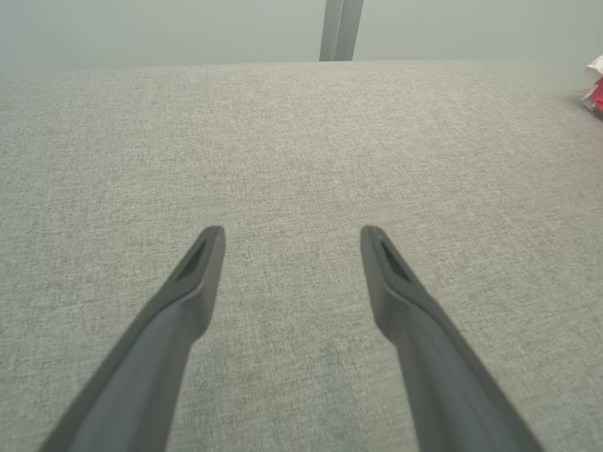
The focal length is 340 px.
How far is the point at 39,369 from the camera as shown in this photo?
125 mm

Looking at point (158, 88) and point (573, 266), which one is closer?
point (573, 266)

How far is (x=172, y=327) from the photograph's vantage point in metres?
0.071

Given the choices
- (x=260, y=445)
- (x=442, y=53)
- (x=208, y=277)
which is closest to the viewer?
(x=208, y=277)

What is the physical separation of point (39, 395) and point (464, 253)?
202 millimetres

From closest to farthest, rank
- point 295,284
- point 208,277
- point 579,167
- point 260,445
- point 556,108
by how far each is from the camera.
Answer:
point 208,277
point 260,445
point 295,284
point 579,167
point 556,108

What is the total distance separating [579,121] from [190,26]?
0.574m

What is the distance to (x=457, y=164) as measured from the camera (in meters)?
0.238

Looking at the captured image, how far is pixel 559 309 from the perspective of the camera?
171 millimetres

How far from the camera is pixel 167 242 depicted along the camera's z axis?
169 millimetres

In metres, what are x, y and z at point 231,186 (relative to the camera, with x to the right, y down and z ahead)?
(-0.042, -0.024, 0.201)

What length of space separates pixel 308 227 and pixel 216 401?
96 mm

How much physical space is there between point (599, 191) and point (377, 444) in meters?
0.233

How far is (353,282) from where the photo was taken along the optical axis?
0.166 meters

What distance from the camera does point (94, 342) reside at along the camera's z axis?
134 millimetres

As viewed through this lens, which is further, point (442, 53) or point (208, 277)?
point (442, 53)

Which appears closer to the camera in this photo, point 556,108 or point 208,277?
point 208,277

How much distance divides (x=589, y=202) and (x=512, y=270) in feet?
0.324

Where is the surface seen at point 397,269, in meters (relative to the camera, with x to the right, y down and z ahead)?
(0.024, 0.011, 0.087)

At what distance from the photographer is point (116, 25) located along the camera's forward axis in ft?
1.742

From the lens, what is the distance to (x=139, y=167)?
0.206 meters

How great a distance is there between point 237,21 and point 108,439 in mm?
668

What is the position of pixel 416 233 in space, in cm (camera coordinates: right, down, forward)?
(6.4, 0.4, 19.1)
